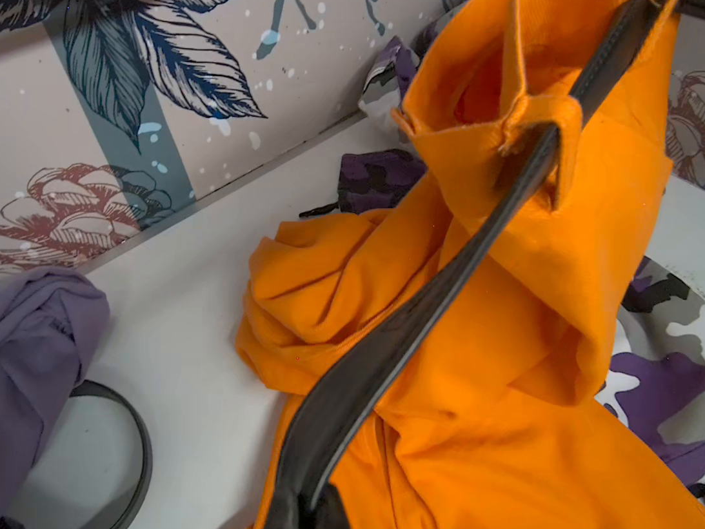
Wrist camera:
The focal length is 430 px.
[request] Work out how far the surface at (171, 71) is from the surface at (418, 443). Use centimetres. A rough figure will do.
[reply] around 46 cm
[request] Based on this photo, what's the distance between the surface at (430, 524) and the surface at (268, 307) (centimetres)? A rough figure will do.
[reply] around 21 cm
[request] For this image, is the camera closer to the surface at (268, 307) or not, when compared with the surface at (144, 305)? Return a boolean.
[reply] true
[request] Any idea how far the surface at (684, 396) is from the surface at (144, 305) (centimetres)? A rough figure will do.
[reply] around 54 cm
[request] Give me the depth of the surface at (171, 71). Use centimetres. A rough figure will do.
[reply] around 49 cm
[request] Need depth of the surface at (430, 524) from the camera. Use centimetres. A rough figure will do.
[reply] around 36 cm
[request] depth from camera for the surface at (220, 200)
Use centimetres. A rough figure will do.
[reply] around 59 cm
